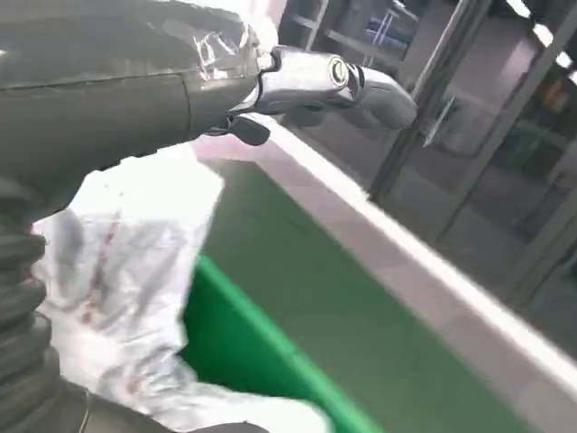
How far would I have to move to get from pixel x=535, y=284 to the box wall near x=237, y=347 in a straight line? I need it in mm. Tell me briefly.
That's roughly 2253 mm.

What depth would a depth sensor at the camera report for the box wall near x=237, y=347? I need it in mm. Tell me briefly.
It's about 325 mm away.

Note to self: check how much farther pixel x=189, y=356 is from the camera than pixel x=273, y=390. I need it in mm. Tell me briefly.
Around 56 mm, I think.

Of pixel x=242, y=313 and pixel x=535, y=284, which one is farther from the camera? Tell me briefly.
Pixel x=535, y=284 is further.

